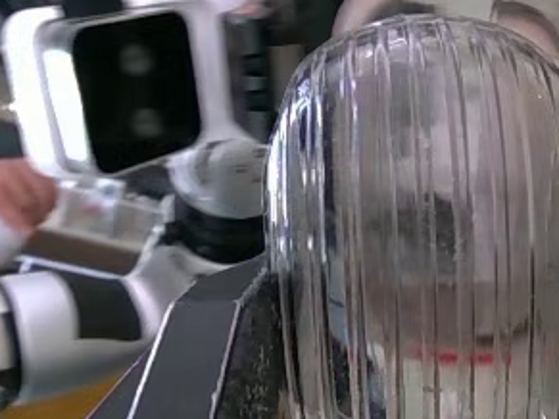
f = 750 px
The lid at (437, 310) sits 8 centimetres from the camera.
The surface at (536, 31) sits 13 centimetres from the camera.
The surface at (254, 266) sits 9 centimetres from the camera.
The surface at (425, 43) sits 9 centimetres from the camera.
